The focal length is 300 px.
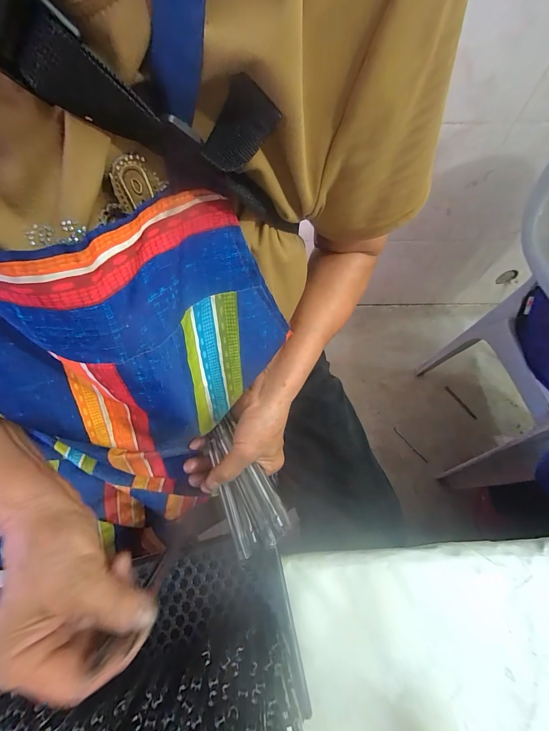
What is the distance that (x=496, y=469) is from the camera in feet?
2.215

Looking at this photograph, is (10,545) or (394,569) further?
(394,569)

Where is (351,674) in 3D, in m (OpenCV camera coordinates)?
(0.080, 0.319, 0.308)

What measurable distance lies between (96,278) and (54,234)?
0.033 metres

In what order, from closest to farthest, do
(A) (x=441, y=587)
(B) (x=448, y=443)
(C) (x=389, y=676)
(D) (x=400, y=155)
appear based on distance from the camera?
(D) (x=400, y=155), (C) (x=389, y=676), (A) (x=441, y=587), (B) (x=448, y=443)

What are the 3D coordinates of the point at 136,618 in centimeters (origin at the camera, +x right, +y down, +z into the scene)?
(-8.9, 16.3, 19.2)

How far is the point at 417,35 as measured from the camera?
0.475 feet

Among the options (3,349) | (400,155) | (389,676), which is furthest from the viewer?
(389,676)

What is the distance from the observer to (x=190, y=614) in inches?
10.58

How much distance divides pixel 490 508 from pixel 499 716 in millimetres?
625

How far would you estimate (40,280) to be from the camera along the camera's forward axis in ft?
0.393

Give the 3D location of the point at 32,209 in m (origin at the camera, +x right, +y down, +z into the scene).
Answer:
(-0.111, -0.071, 0.138)

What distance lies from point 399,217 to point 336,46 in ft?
0.487

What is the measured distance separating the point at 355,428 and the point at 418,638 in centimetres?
23.7

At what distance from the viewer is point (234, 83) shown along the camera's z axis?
13.7 centimetres

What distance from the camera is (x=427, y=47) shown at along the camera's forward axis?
0.152m

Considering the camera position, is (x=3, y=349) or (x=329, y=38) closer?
(x=329, y=38)

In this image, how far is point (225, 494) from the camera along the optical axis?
31.0 centimetres

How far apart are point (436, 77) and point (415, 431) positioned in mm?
956

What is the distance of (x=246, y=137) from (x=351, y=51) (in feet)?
0.205

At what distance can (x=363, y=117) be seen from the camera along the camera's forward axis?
165 millimetres

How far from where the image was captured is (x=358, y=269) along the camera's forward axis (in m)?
0.335

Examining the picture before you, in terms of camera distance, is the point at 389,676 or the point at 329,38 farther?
the point at 389,676
